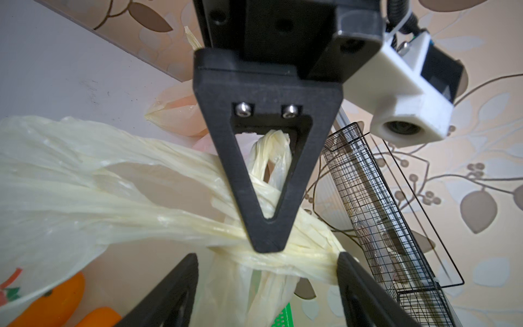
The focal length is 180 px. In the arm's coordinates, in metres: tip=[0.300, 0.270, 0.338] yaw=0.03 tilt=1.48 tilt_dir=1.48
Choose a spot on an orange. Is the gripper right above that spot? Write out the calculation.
Orange: pixel (49, 311)
Where the gripper would land: (259, 267)
Gap right in the picture ≈ -0.021 m
Gap up in the picture ≈ 0.032 m, after correcting for the viewing angle (in raw pixels, the point is below the landing spot)
Picture right, in the arm's axes = (cos(yaw), sin(yaw)) = (cos(0.03), sin(0.03)) = (1.000, 0.030)
Picture up, in the arm's axes = (-sin(yaw), cos(yaw)) = (-0.030, 1.000)
Move = gap right * picture right + gap up * picture up = -0.021 * (1.000, 0.030) + 0.032 * (-0.030, 1.000) = (-0.022, 0.031) m
New position = tip + move = (0.300, 0.270) + (-0.022, 0.031) = (0.278, 0.301) m
Distance to move = sqrt((-0.022)^2 + 0.031^2) = 0.038 m
Lined up (within 0.02 m)? 0.038 >= 0.02, so no
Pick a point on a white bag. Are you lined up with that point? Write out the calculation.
White bag: pixel (73, 207)
Where the gripper would land: (259, 267)
Gap right in the picture ≈ -0.079 m
Gap up in the picture ≈ 0.008 m
Picture right, in the arm's axes = (cos(yaw), sin(yaw)) = (cos(0.03), sin(0.03)) = (1.000, 0.030)
Picture up, in the arm's axes = (-sin(yaw), cos(yaw)) = (-0.030, 1.000)
Move = gap right * picture right + gap up * picture up = -0.079 * (1.000, 0.030) + 0.008 * (-0.030, 1.000) = (-0.079, 0.006) m
New position = tip + move = (0.300, 0.270) + (-0.079, 0.006) = (0.221, 0.276) m
Distance to move = sqrt((-0.079)^2 + 0.006^2) = 0.079 m
Lined up (within 0.02 m)? 0.079 >= 0.02, so no
